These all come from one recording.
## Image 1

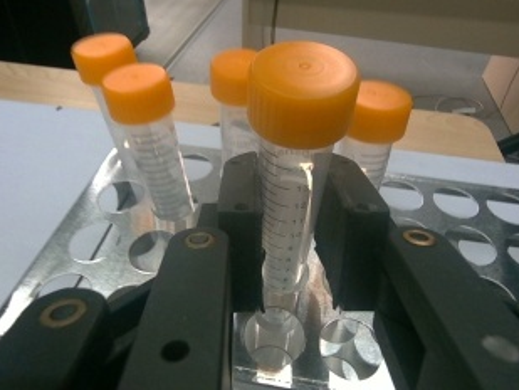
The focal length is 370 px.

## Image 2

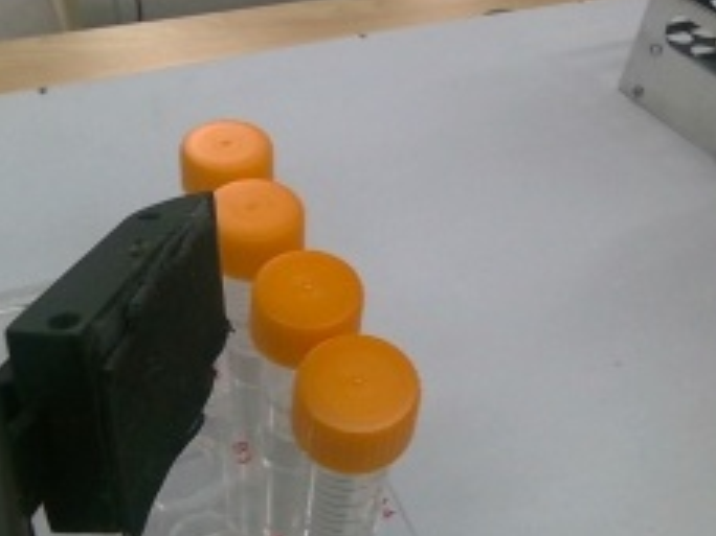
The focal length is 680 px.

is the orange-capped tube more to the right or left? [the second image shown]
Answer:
Left
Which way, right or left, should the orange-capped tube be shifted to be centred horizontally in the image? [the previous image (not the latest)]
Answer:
Left
